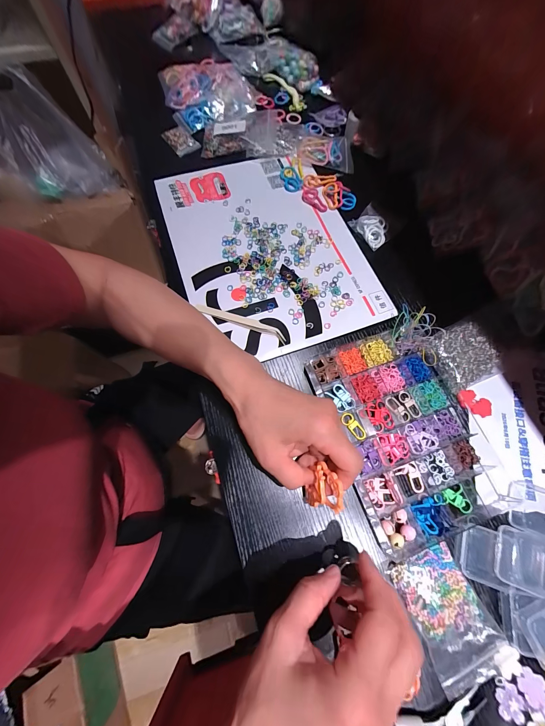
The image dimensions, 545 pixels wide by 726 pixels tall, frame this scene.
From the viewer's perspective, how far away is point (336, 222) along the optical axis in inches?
16.90

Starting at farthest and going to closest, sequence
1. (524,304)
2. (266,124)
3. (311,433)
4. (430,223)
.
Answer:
(266,124), (430,223), (524,304), (311,433)

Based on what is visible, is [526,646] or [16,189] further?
[16,189]

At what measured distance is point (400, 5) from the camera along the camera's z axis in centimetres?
43.4

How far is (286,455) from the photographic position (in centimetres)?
23.7

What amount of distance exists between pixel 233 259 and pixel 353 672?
15.63 inches

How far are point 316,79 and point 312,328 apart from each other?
0.478m

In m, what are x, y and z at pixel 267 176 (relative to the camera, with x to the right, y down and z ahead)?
(-0.008, -0.290, 0.430)

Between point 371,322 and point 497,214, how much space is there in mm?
219

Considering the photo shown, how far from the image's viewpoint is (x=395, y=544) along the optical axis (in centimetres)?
25.7

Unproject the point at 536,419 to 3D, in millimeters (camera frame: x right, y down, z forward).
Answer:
(295, 63, 310)

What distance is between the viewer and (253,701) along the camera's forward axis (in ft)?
0.548

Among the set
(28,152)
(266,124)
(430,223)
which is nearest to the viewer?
(430,223)

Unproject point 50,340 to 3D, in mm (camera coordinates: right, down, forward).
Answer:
(-578, -59, 721)

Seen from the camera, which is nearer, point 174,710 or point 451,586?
point 451,586

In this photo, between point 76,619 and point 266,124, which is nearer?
point 76,619

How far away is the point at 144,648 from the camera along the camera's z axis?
80.2cm

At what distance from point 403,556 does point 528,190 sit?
0.451 m

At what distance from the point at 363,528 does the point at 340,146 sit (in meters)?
0.538

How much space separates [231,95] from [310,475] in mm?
597

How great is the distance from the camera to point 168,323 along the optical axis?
0.282 meters

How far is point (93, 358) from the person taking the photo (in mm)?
845

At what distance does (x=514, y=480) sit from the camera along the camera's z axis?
0.943 ft
